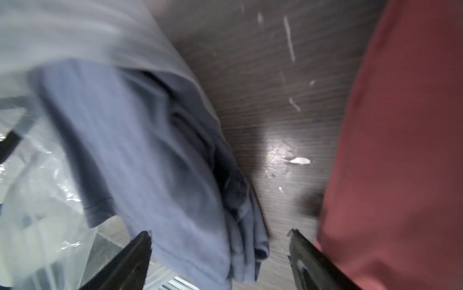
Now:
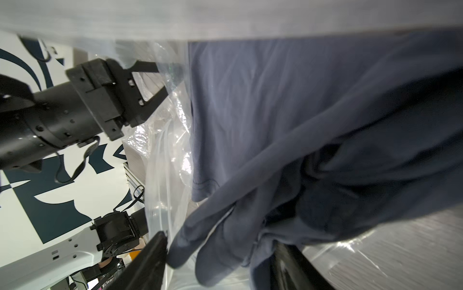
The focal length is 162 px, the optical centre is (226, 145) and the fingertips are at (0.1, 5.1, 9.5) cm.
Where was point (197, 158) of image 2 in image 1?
[80, 182]
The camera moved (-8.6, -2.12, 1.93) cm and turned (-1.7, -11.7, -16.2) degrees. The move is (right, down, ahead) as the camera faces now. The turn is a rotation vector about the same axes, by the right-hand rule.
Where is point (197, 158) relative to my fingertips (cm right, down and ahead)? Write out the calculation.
Match in image 1: (80, 182)
Lens distortion: small
With the camera's turn undone = (80, 182) rotated by (1.7, 11.7, 16.2) degrees = (128, 140)
Parallax in x = 128 - 197 = -69 px
Pixels from centre = 128 - 226 = -98 px
Depth = (focal length * move right - pixels from centre * move ahead) / parallax = (162 * (-8.6) - (-98) * 1.93) / (-69) = (-1393.2 - (-189.14)) / (-69) = -1204.06 / (-69) = 17.5 cm
Right of the camera = (x - centre x) * depth / focal length = (197 - 226) * 17.5 / 162 = -3.1 cm
Down from the camera = (y - centre y) * depth / focal length = (158 - 145) * 17.5 / 162 = 1.4 cm
From the fingertips = (right, down, depth) - fingertips = (-3.1, 1.4, 17.5) - (0.1, 5.1, 9.5) = (-3.2, -3.7, 8.0) cm
Between the fingers? no
